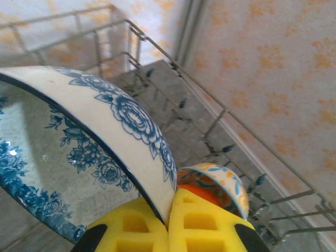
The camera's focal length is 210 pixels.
Input: Along the viewing direction, how far away is the spot at 161,134? [cm]
Output: roughly 9.0 centimeters
Input: Are the camera and the blue-and-white bowl seen at 112,131 separated by more than 10 centimeters?
Output: no
Input: need distance the blue-and-white bowl seen at 112,131 to the spot at 75,182
[cm]
Output: roughly 9.9 centimeters
Input: I want to know how far the spot at 66,93 is from the spot at 211,185. [cm]
Output: roughly 24.8 centimeters
